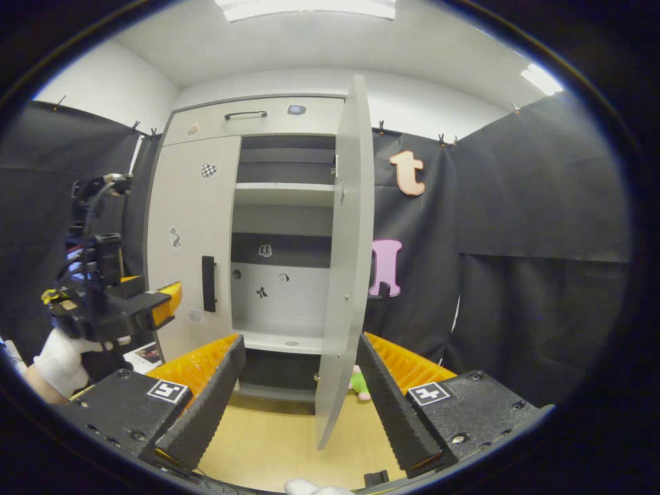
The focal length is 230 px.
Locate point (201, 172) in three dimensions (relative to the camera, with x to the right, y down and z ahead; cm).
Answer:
(-30.3, -21.0, 43.8)

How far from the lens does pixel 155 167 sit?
16.40 inches

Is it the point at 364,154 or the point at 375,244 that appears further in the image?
the point at 375,244

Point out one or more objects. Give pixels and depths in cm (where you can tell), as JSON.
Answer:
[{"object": "shoe cabinet", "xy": [258, 113], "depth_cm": 45.7}, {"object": "wooden floor", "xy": [272, 440]}]

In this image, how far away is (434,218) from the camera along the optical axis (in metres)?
1.092

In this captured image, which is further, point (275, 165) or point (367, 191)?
point (275, 165)

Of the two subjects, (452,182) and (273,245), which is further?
(452,182)

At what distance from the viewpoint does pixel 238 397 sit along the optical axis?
0.565 m

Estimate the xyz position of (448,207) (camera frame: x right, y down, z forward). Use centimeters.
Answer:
(67.8, -25.3, 110.1)

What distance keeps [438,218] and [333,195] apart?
807 mm

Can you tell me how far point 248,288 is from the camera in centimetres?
78.0

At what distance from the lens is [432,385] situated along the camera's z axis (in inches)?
2.79

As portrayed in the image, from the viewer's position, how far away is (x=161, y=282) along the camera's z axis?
0.430 meters

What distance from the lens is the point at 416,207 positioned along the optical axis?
1.084 m

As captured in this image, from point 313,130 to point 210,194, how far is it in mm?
305

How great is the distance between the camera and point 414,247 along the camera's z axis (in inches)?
42.08

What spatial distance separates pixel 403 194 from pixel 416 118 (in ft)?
2.247

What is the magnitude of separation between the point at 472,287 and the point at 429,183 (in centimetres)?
67.3
